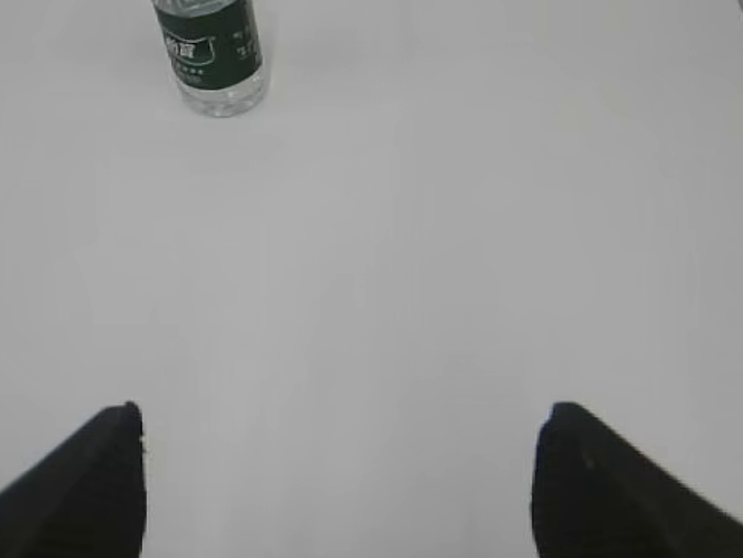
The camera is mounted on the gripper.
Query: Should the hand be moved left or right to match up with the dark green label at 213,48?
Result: left
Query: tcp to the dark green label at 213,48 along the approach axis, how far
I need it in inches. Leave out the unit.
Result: 14.6
